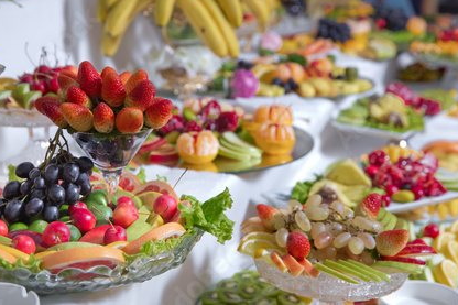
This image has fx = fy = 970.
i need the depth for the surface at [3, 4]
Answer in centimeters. Its depth is about 175.9 centimeters.
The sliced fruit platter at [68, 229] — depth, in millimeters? It's about 1220 millimeters away.
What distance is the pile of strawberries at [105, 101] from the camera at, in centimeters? About 125.0 centimeters.
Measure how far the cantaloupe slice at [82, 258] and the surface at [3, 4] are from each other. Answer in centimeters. It's about 73.8 centimeters.
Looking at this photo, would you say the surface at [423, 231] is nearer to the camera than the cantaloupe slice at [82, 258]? no
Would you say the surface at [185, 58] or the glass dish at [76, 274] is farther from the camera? The surface at [185, 58] is further away.
